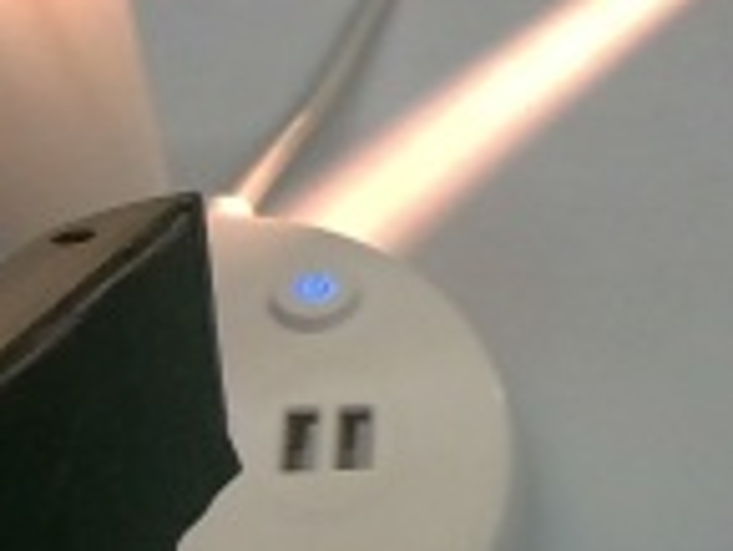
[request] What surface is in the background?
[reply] A plain grey surface.
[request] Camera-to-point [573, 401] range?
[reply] about 9.1 in
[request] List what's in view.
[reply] There's a round white base with a lit button and two USB ports, a cable, a bright streak of light and a dark object at the left edge.
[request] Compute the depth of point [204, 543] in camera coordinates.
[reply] about 7.0 in
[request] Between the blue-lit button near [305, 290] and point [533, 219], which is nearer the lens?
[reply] the blue-lit button near [305, 290]
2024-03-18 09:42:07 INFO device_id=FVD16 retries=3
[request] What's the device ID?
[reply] The device ID is FVD16.
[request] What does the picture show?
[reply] A blurry close-up of a round white device with a glowing blue power button and two USB ports, partly hidden by a dark object on the left.
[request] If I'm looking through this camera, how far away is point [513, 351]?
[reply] about 9.5 in
